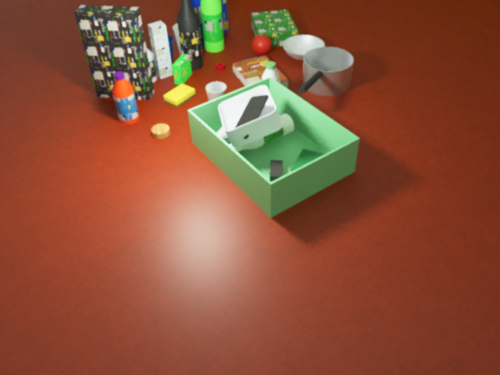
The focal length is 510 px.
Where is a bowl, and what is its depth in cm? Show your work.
Location: (301, 45)
Edges: (288, 53), (314, 36)
Span in pixels = √((314 − 288)² + (53 − 36)²) = 31 px
True span ≈ 12.4 cm
Distance = focal length × true span / span in pixels = 510 × 12.4 / 31 = 204.0 cm
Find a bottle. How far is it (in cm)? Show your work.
Location: (125, 99)
Edges: (118, 71), (131, 124)
Span in pixels = √((131 − 118)² + (124 − 71)²) = 55 px
True span ≈ 17.4 cm
Distance = focal length × true span / span in pixels = 510 × 17.4 / 55 = 161.3 cm
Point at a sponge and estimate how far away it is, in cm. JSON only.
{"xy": [179, 95], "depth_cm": 171.4}
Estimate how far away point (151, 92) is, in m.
1.75
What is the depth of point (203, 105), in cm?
150.2
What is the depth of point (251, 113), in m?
1.44
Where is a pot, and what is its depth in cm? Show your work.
Location: (326, 79)
Edges: (303, 68), (351, 75)
Span in pixels = √((351 − 303)² + (75 − 68)²) = 49 px
True span ≈ 16.2 cm
Distance = focal length × true span / span in pixels = 510 × 16.2 / 49 = 168.6 cm
